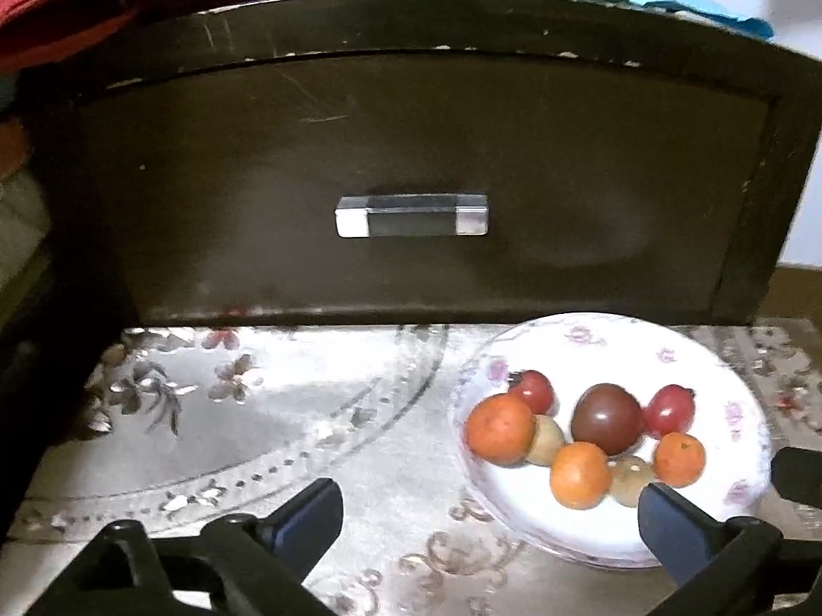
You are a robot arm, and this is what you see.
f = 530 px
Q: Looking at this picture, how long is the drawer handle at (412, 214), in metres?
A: I make the drawer handle at (412, 214) about 0.09 m.
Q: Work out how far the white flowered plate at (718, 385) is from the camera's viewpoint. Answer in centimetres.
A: Its depth is about 31 cm.
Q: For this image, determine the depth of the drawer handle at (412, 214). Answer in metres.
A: 0.30 m or so.
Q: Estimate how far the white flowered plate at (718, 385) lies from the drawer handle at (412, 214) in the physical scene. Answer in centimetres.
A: About 21 cm.
